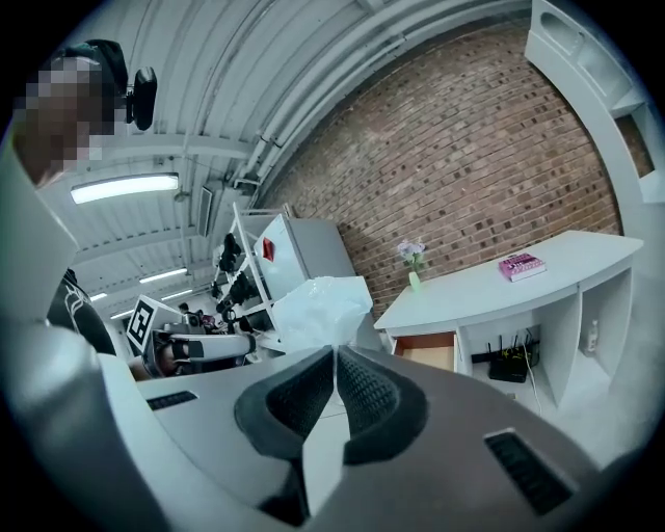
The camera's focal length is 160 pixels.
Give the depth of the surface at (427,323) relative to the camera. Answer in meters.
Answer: About 0.564 meters
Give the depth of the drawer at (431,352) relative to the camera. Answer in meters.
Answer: About 0.660 meters
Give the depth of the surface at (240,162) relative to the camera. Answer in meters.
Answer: About 1.627 meters
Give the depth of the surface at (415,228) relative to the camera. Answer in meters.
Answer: About 1.095 meters
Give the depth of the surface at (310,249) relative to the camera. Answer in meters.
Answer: About 1.112 meters
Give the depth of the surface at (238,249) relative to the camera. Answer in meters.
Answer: About 1.488 meters
